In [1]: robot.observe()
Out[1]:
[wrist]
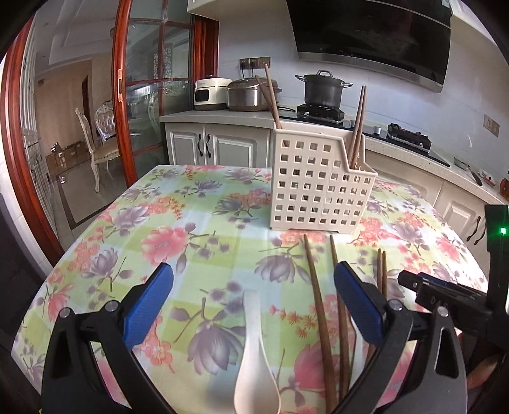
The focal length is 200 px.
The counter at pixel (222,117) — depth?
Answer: 84.3 cm.
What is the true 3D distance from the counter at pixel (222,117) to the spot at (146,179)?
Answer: 54.8 cm.
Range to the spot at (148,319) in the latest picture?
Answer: 7.3 cm.
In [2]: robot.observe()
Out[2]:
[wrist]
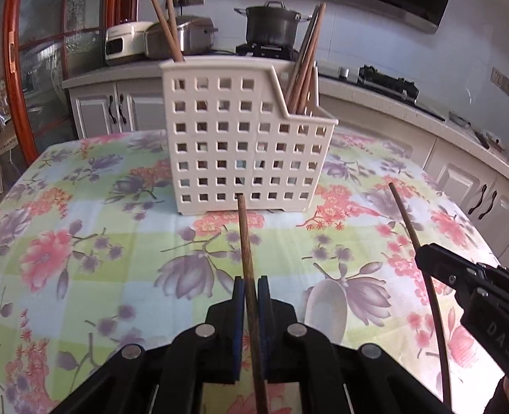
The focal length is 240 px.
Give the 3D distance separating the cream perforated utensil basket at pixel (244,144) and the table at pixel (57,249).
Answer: 21.4 cm.
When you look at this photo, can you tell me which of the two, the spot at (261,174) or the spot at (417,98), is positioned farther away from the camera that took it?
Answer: The spot at (417,98).
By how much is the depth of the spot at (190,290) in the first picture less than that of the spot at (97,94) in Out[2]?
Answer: 58.1 cm.
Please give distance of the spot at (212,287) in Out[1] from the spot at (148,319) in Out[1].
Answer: 13.7 cm.
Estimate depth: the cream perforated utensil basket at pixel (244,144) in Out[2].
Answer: 19.8 cm.
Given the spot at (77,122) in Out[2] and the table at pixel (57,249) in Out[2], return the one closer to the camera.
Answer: The table at pixel (57,249) in Out[2].
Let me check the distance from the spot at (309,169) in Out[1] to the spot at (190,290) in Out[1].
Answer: 20.1 cm.
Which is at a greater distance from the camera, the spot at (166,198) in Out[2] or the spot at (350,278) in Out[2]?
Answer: The spot at (166,198) in Out[2].
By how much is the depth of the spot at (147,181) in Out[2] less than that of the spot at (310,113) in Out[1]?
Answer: 55.7 cm.
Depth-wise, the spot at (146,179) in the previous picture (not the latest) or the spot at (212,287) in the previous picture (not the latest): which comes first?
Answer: The spot at (212,287) in the previous picture (not the latest).
